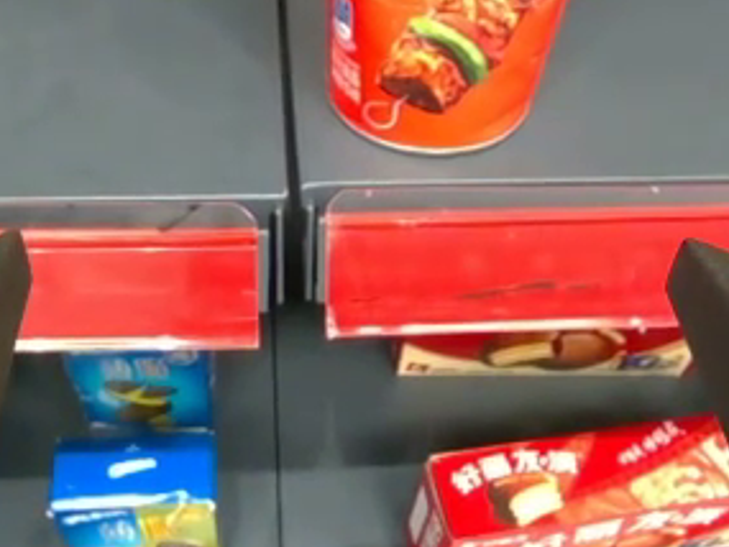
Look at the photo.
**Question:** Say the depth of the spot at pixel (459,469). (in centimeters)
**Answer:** 48.5 centimeters

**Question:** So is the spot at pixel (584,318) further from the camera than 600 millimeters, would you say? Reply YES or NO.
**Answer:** NO

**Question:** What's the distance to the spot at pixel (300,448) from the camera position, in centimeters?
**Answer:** 56.5 centimeters

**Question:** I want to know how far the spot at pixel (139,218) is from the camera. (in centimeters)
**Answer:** 24.0 centimeters

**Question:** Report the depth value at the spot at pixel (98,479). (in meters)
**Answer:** 0.452 meters

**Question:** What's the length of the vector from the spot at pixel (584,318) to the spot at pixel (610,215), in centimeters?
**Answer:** 3.5 centimeters

